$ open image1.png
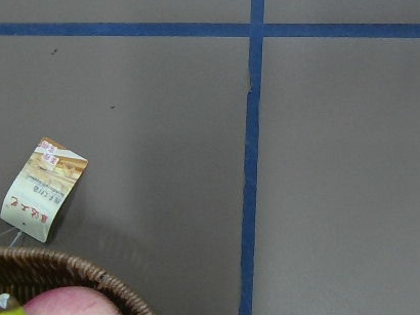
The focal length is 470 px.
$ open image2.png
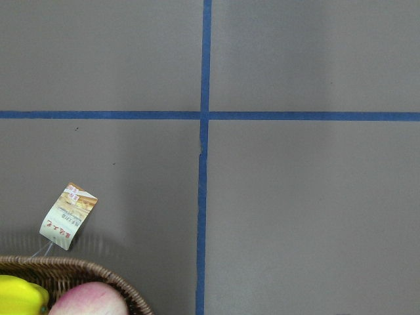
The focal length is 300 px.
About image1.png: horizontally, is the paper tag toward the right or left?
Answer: Left
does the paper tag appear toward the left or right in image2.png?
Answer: Left
